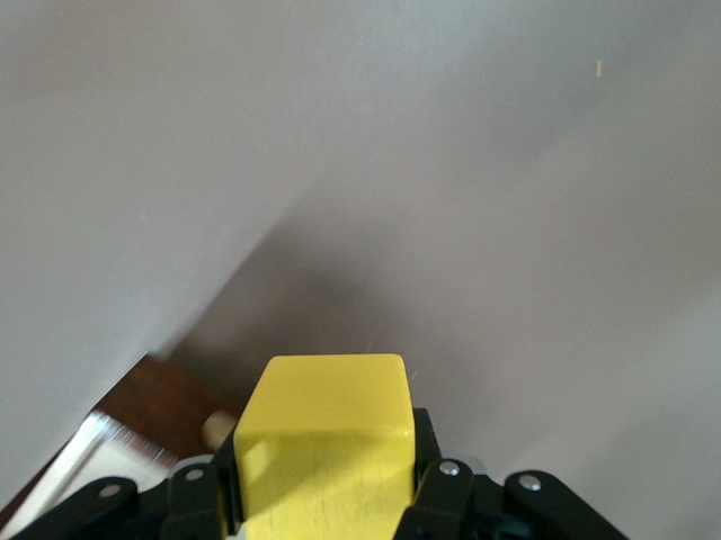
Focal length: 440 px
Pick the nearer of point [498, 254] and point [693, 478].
Point [498, 254]

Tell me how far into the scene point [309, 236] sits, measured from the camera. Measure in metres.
0.395 m

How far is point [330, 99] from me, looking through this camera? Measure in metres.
0.360 m

